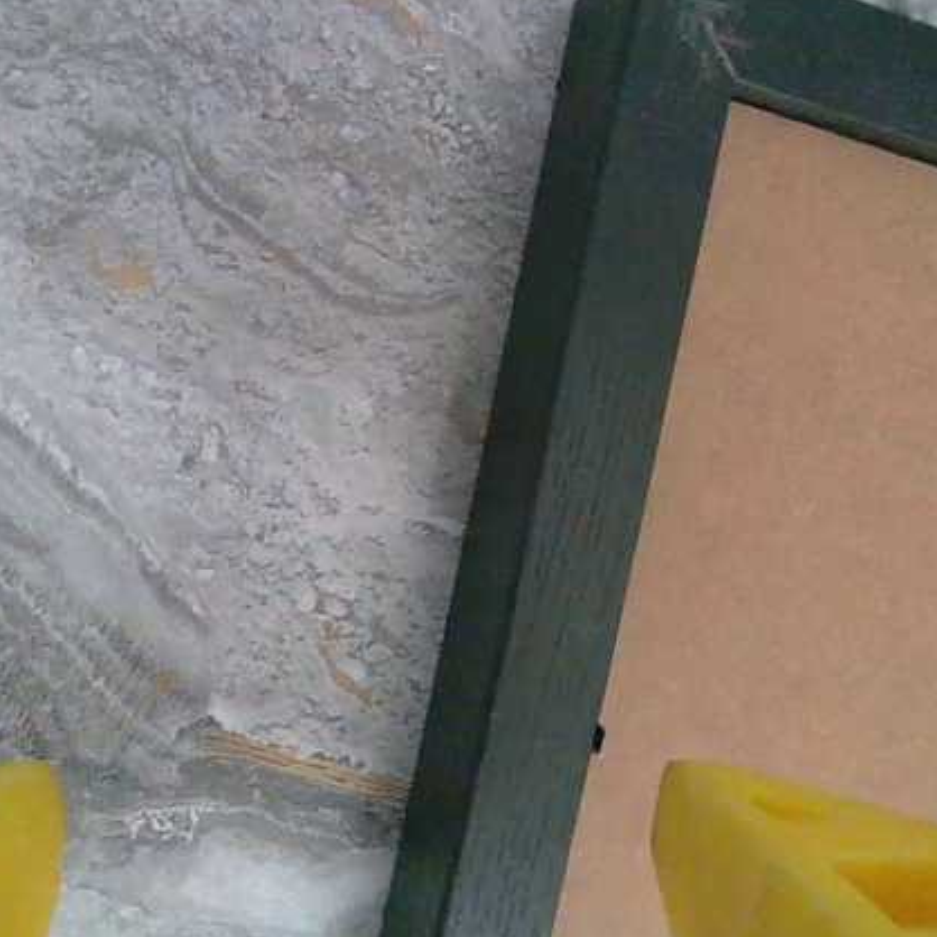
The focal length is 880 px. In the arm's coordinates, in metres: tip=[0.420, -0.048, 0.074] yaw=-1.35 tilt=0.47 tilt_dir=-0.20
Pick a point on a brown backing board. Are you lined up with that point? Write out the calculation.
Brown backing board: pixel (837, 626)
Where the gripper would land: (292, 681)
Offset right in the image ≈ 0.095 m
Offset up in the image ≈ 0.007 m
Image right, in the arm's axes = (cos(yaw), sin(yaw)) = (cos(-1.35), sin(-1.35)) = (0.219, -0.976)
Image up, in the arm's axes = (-sin(yaw), cos(yaw)) = (0.976, 0.219)
Move = offset right × image right + offset up × image up = 0.095 × (0.219, -0.976) + 0.007 × (0.976, 0.219) = (0.028, -0.091) m
New position = tip + move = (0.420, -0.048) + (0.028, -0.091) = (0.448, -0.139) m
Length of the move = √(0.028² + (-0.091)²) = 0.095 m
Lined up (within 0.02 m)? 0.095 ≥ 0.02, so no
